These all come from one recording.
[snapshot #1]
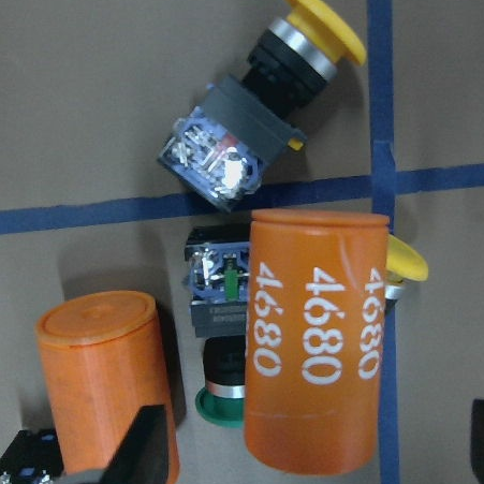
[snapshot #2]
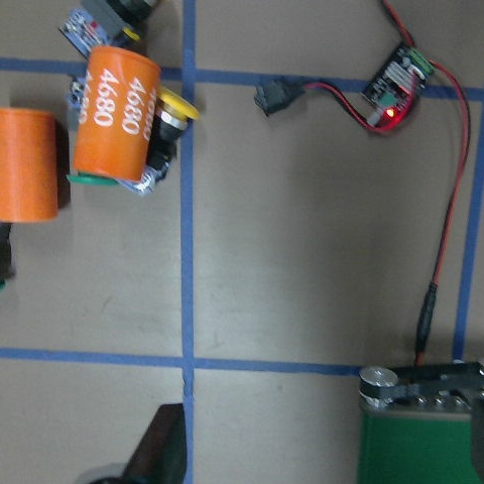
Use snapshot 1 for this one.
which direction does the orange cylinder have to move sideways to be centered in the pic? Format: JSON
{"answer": "left"}

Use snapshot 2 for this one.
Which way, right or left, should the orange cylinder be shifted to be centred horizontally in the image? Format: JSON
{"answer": "right"}

